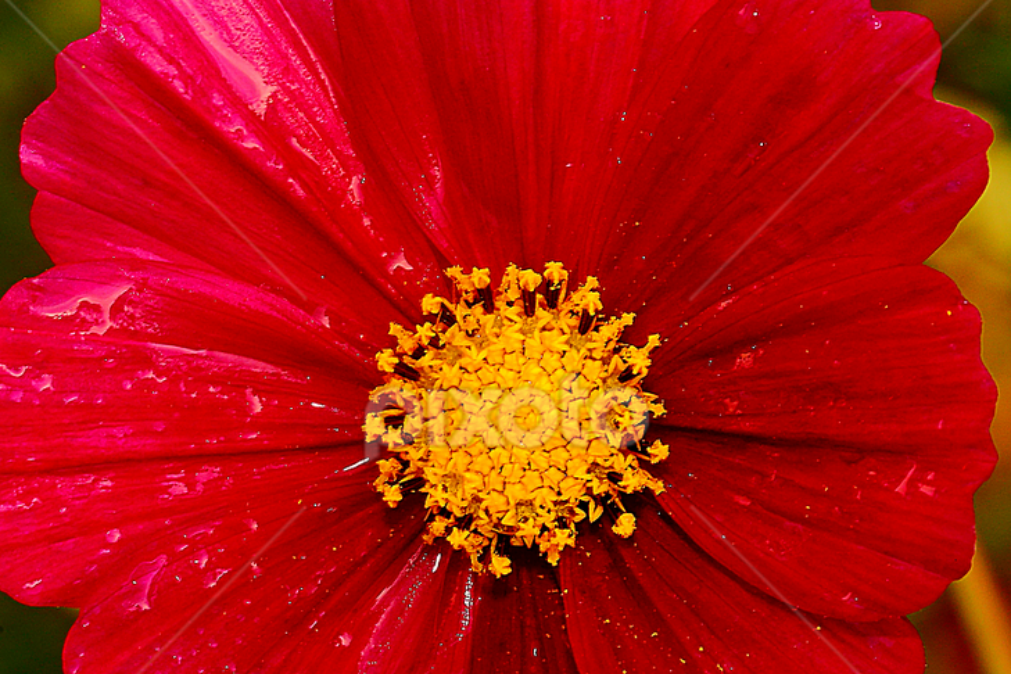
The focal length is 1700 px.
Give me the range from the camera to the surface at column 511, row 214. I'd say 4.4 in.
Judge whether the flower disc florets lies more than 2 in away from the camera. yes
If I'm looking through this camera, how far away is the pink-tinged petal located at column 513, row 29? About 4.1 in.
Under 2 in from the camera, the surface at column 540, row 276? no
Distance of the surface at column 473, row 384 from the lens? It's roughly 4.4 in from the lens.
